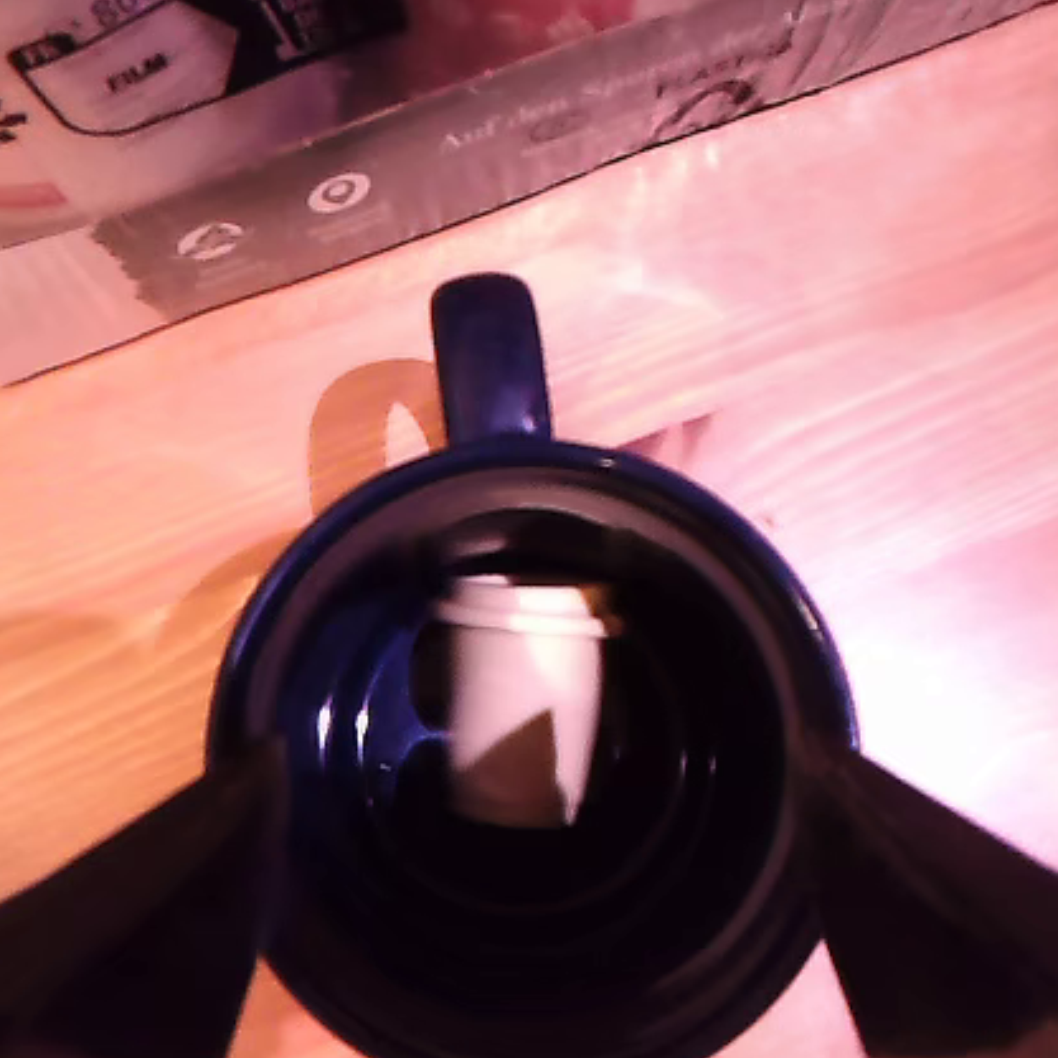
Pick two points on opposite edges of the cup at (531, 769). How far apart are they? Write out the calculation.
Real size: about 8.1 cm
Opposite edges: (304, 531), (761, 1011)
Apparent size = sqrt((761 - 304)^2 + (1011 - 531)^2) = 663 px
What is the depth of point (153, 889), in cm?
9.6
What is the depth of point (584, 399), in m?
0.25
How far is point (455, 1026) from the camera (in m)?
0.14
